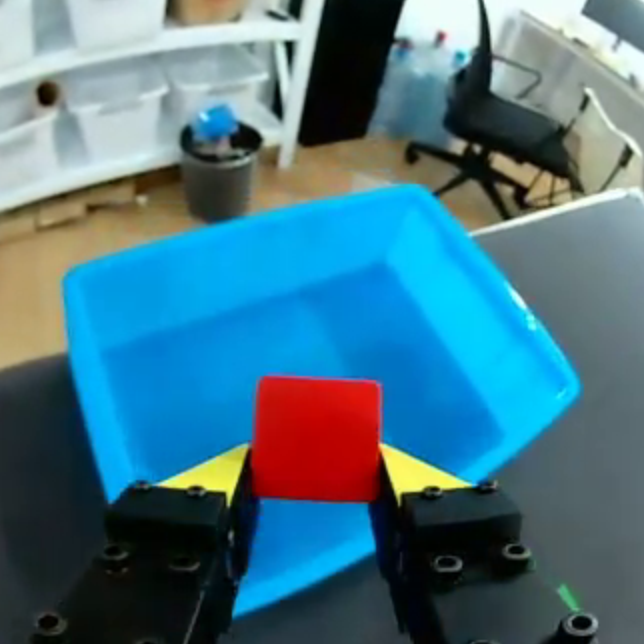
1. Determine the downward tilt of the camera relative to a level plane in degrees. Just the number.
55
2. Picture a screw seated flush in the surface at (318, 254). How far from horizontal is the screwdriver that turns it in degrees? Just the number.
4
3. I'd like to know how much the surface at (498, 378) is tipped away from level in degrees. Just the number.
88
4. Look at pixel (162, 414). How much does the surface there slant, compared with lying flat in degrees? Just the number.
4
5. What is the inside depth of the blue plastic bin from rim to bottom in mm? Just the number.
68
